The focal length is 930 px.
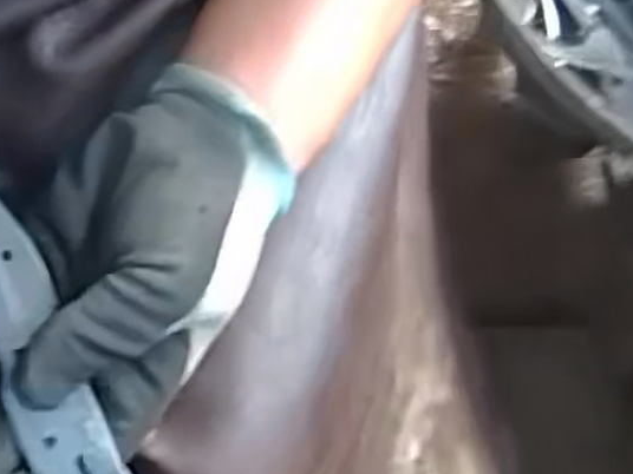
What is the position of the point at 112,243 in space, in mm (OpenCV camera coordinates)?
(-68, 2, 306)

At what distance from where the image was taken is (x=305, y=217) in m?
0.362

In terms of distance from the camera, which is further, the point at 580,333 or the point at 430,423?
the point at 580,333

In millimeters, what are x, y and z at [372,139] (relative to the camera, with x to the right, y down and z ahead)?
(23, -41, 388)

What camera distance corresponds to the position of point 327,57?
33.7cm

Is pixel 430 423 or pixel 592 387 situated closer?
pixel 430 423

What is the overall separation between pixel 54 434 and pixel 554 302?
0.655 metres

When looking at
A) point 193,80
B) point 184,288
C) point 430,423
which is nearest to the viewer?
point 184,288

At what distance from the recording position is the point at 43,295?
319 millimetres

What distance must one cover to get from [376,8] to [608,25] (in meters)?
0.439

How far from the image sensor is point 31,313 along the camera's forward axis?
1.039ft

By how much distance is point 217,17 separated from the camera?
348mm

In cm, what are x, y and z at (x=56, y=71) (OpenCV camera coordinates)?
(-10.2, -6.5, 35.2)

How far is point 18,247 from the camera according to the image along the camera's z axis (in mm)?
321

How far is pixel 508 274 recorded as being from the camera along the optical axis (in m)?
0.906

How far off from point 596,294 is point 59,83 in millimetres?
642

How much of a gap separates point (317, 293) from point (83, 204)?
97 mm

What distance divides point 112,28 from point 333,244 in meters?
0.121

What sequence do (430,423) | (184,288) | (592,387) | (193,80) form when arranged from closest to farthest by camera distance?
(184,288) → (193,80) → (430,423) → (592,387)

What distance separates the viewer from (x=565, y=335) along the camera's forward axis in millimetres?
878

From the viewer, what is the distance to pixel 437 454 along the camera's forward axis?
518mm

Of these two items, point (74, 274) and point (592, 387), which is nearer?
point (74, 274)

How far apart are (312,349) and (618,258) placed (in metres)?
0.601
